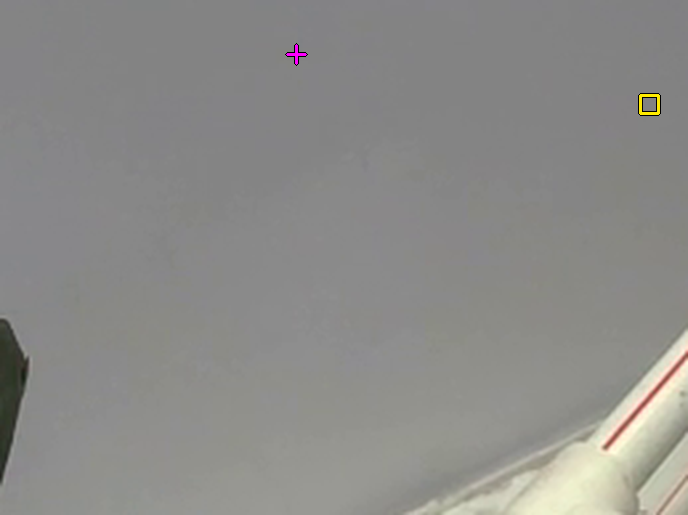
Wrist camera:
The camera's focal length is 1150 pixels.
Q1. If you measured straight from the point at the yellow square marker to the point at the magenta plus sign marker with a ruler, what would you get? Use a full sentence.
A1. The vector from the point at the yellow square marker to the point at the magenta plus sign marker has a length of 28.7 centimetres.

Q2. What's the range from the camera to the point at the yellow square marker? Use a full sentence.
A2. The point at the yellow square marker has a depth from the camera of 85.5 centimetres.

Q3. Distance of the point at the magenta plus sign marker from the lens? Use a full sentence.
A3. By my estimate, the point at the magenta plus sign marker is 73.6 centimetres from the camera.

